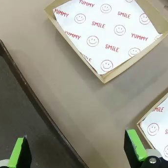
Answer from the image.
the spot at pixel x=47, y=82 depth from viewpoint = 259 mm
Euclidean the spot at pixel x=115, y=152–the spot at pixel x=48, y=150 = 96 mm
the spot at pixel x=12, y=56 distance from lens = 270 mm
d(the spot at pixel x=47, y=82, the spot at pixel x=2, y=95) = 76 mm
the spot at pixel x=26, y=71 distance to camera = 265 mm
